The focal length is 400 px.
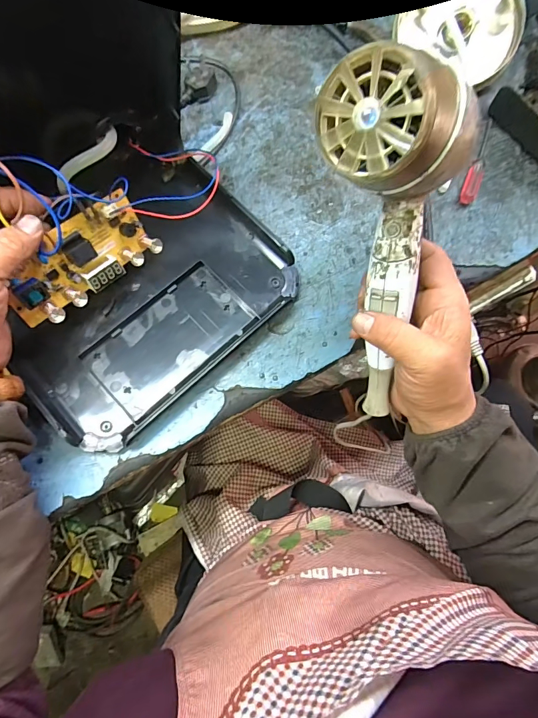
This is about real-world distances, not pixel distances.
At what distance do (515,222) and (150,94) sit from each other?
0.38 metres

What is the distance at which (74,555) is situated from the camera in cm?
102.9

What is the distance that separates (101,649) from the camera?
100.9 centimetres

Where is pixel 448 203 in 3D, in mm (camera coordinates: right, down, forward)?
(190, -165, 425)

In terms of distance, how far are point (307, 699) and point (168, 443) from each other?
20.1 centimetres

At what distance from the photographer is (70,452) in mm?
342

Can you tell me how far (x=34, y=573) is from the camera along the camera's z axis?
0.985 ft

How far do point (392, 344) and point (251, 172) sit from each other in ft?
0.86

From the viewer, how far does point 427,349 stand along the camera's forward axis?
27.7 cm

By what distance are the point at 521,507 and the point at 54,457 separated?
1.261 feet

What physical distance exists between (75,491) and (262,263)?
0.863 feet

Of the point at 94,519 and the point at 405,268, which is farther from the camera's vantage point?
the point at 94,519

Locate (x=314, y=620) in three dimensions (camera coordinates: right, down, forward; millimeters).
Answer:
(31, 175, 269)

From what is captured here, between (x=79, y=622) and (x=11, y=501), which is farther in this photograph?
(x=79, y=622)

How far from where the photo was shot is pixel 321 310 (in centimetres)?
38.7

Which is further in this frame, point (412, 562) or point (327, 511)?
point (327, 511)

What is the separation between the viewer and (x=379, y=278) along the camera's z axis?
294mm

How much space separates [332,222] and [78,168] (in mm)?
240

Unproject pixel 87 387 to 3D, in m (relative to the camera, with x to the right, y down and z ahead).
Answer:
(-0.160, 0.025, 0.352)

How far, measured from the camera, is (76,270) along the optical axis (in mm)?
335

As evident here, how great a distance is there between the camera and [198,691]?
0.24m

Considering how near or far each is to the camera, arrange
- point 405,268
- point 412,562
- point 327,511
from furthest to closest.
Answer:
point 327,511
point 412,562
point 405,268

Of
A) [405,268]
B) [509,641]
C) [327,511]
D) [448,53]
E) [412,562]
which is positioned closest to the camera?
[509,641]
